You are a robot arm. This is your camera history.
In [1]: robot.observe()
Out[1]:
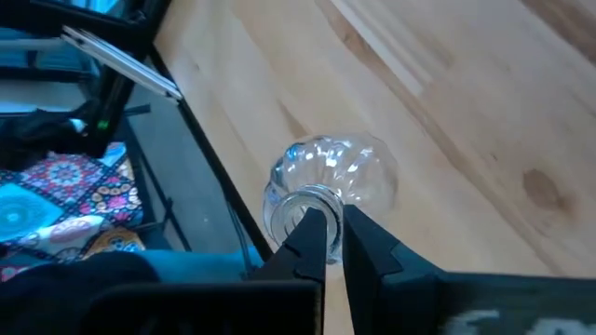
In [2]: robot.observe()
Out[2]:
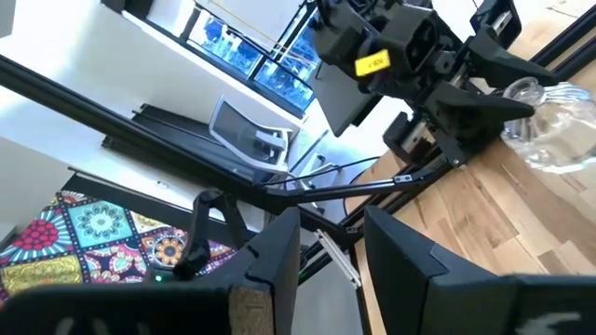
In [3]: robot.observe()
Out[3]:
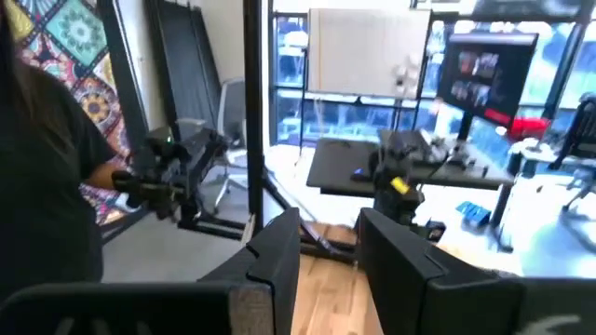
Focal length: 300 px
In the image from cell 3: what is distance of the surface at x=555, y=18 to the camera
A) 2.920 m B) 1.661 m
A) 2.920 m
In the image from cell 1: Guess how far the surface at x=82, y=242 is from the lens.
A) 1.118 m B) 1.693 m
B) 1.693 m
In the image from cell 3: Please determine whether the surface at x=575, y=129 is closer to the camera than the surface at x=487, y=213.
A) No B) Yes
B) Yes
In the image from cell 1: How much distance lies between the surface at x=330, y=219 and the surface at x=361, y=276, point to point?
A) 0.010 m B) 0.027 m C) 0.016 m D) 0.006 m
B) 0.027 m
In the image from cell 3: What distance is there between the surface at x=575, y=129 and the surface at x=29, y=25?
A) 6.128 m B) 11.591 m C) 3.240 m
C) 3.240 m
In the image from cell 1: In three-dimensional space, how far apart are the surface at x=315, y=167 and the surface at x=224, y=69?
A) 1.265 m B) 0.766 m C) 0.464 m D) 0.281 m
D) 0.281 m
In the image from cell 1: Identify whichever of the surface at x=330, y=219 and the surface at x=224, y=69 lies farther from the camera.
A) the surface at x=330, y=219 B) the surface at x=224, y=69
B) the surface at x=224, y=69
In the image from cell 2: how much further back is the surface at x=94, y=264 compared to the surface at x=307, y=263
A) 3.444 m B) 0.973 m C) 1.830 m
B) 0.973 m
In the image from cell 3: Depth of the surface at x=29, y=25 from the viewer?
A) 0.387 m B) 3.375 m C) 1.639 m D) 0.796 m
C) 1.639 m
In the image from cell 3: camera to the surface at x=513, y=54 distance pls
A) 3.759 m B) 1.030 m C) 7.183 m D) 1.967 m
B) 1.030 m
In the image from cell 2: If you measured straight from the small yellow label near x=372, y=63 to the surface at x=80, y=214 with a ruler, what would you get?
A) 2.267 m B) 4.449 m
A) 2.267 m
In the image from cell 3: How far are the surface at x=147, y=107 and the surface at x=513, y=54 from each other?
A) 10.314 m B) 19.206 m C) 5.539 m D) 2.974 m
D) 2.974 m
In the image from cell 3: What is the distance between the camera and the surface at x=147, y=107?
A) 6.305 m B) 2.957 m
B) 2.957 m
